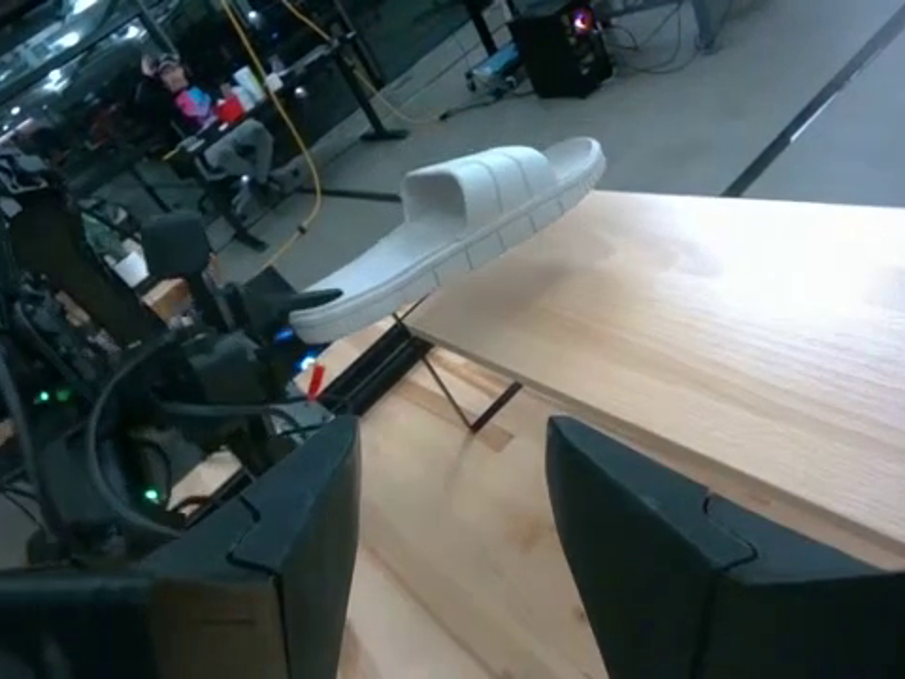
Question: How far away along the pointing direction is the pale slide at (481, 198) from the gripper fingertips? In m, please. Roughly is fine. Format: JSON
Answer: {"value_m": 0.31}

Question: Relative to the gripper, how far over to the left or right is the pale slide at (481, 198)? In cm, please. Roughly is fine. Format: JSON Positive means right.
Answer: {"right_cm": 3}

